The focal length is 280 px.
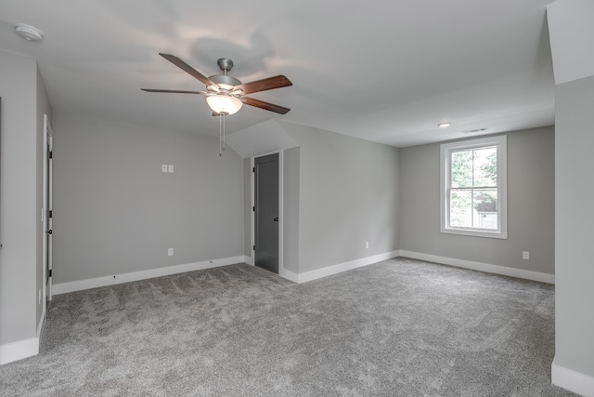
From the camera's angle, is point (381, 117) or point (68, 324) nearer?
point (68, 324)

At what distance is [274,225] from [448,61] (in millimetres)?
3326

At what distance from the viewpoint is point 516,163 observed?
4.55 m

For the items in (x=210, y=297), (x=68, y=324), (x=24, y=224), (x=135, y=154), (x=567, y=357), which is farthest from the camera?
(x=135, y=154)

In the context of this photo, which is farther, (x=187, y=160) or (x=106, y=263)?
(x=187, y=160)

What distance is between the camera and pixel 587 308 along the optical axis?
1.84 m

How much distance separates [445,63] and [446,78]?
0.33 meters

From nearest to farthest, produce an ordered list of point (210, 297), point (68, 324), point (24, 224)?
point (24, 224)
point (68, 324)
point (210, 297)

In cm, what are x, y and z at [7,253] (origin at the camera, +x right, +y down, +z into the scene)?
(-227, 43, 222)

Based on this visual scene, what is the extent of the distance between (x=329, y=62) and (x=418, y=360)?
2497 mm

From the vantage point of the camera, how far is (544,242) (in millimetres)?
4309

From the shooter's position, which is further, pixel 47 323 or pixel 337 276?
pixel 337 276

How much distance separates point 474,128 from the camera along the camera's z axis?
4418 mm

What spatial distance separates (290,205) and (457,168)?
329 cm

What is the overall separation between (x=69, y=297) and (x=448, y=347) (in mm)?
4330

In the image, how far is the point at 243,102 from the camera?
240 cm

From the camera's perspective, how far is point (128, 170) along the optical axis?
4207 mm

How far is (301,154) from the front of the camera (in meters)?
4.25

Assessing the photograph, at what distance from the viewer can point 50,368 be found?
6.94 ft

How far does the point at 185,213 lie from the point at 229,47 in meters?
3.30

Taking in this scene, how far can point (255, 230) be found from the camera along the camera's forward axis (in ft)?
17.0

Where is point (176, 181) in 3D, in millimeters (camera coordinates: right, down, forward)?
(-1980, -275, 4648)

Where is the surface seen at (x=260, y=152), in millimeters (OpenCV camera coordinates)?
(-650, -806, 5000)
